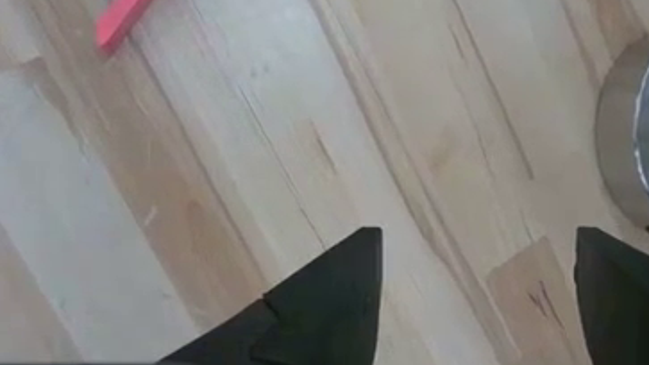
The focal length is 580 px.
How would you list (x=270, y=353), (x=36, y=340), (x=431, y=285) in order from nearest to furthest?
(x=270, y=353) → (x=36, y=340) → (x=431, y=285)

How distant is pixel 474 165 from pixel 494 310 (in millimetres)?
78

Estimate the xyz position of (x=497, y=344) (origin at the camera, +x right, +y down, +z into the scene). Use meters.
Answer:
(0.093, 0.087, 0.304)

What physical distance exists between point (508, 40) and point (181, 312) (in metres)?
0.211

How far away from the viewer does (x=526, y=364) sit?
30.7 cm

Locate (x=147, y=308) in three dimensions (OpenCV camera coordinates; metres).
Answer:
(-0.074, 0.054, 0.270)

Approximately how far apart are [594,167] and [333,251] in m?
0.267

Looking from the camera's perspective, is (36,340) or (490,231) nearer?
(36,340)

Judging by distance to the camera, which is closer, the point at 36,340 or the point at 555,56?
the point at 36,340

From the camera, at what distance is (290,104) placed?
0.278 metres

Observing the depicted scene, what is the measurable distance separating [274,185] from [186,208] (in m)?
0.039

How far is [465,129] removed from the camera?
0.971ft

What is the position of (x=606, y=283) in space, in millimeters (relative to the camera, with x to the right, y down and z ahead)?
(44, 16, 85)

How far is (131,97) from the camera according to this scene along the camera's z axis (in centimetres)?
26.5

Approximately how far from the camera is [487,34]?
0.296 metres

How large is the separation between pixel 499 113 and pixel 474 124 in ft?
0.053

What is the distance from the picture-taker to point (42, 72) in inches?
10.17

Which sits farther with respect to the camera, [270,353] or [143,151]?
[143,151]

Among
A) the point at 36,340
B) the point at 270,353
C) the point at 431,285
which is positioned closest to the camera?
the point at 270,353

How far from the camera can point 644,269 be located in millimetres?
79

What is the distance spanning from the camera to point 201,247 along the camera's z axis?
0.896 ft

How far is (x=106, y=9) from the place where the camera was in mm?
261
